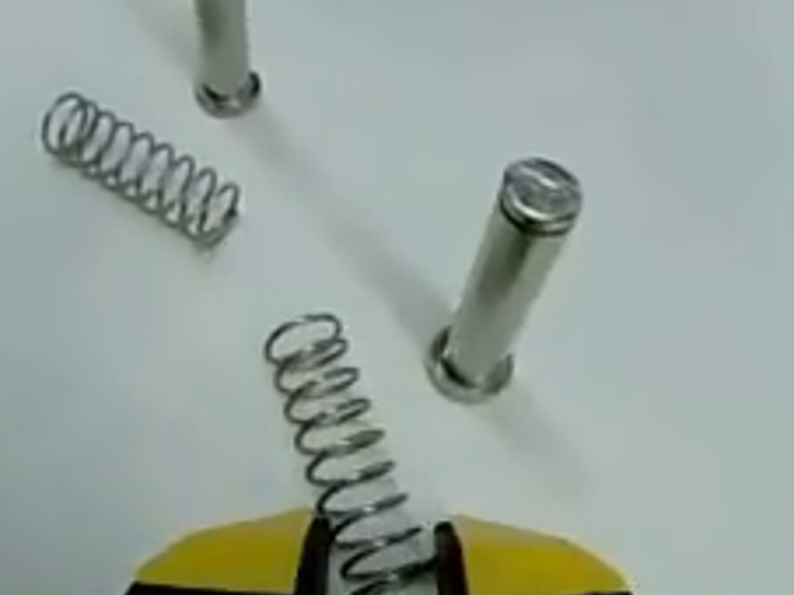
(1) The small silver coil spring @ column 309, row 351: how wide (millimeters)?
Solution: 16 mm.
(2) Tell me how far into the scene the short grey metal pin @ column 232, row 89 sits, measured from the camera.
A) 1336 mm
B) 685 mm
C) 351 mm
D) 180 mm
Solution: D) 180 mm
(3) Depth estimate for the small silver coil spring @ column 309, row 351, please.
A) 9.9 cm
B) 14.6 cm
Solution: B) 14.6 cm
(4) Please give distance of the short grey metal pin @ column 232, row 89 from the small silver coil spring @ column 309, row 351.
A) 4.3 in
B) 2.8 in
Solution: B) 2.8 in
